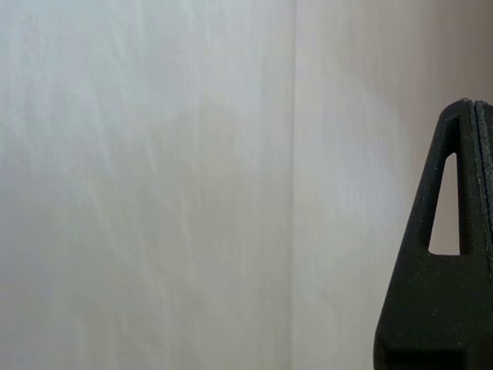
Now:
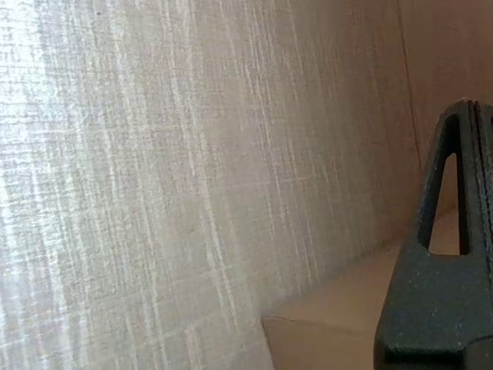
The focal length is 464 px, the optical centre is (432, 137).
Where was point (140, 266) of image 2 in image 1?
[400, 78]
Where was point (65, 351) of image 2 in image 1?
[365, 109]
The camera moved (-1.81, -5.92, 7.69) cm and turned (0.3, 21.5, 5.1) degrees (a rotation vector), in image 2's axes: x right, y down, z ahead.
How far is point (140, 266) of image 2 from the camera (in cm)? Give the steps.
Same point in image 1: (400, 78)
Lens distortion: small
Corrected for the turn = (400, 78) rotated by (-0.3, -21.5, -5.1) degrees = (206, 86)
Disparity in y = 86 - 266 = -180 px
Pixels from centre = 86 - 137 = -51 px
Depth = (focal length × move down - pixels from centre × move ahead) / disparity = (464 × (-5.92) - (-51) × 7.69) / (-180) = (-2746.88 - (-392.19)) / (-180) = -2354.69 / (-180) = 13.1 cm
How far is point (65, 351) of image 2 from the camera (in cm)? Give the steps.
Same point in image 1: (365, 109)
Lens distortion: too large to triangulate
Depth by eye ≈ 11.4 cm
